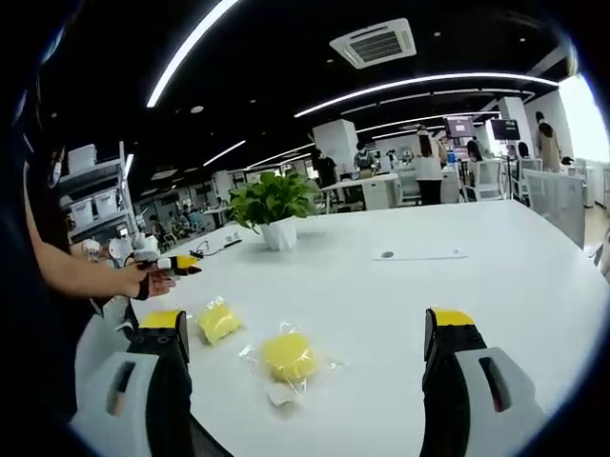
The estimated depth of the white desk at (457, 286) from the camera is 324 mm.
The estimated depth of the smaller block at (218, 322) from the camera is 355 mm.
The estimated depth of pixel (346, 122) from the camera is 5134 mm.
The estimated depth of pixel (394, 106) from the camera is 4536 mm.
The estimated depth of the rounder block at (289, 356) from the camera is 244 mm.
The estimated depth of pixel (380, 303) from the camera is 368 mm.
